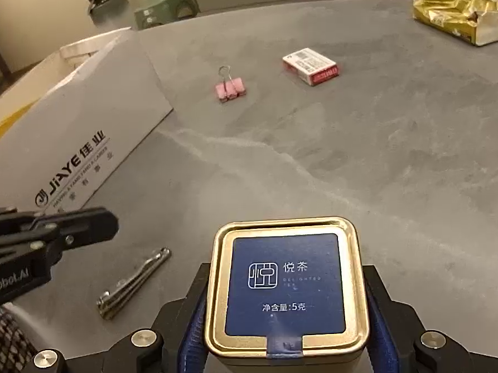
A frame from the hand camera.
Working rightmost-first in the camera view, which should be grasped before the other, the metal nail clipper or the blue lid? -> the blue lid
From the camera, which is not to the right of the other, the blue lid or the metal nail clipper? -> the metal nail clipper
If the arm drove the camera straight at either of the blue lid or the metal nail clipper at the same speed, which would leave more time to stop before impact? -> the metal nail clipper
